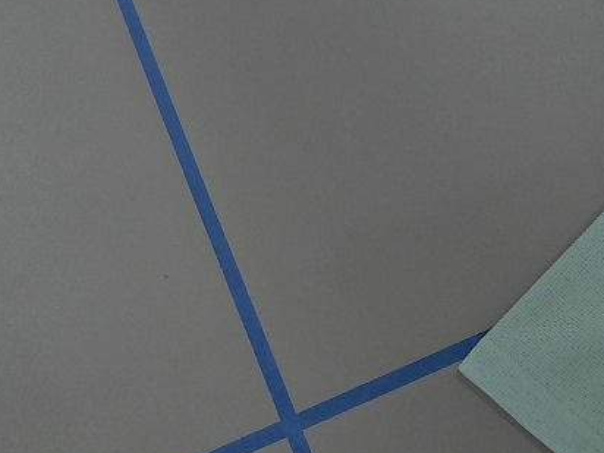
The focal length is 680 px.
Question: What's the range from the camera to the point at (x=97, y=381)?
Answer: 0.42 m

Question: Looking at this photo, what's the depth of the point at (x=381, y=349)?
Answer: 0.40 m

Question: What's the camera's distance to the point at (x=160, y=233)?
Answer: 0.44 m

